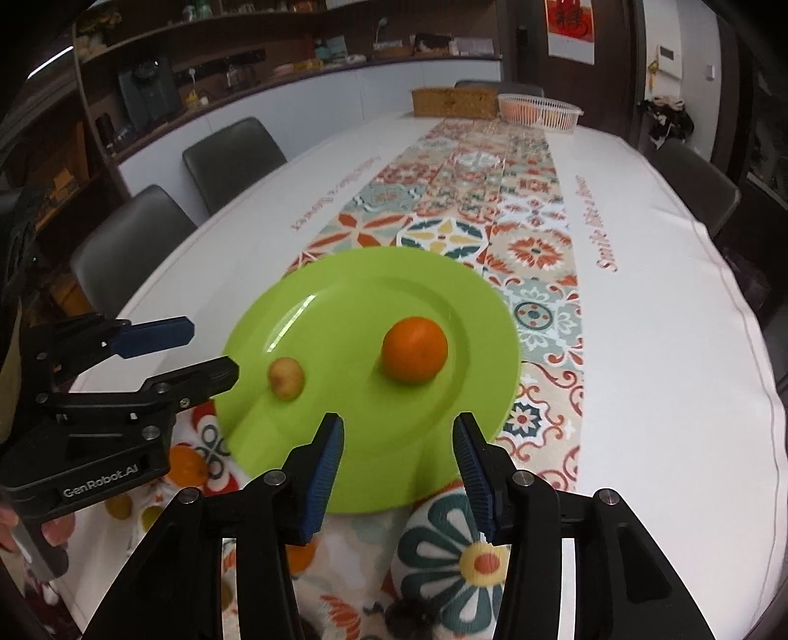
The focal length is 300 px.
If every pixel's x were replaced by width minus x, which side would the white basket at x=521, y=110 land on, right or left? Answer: Left
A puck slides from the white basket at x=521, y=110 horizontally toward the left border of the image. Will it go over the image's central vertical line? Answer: Yes
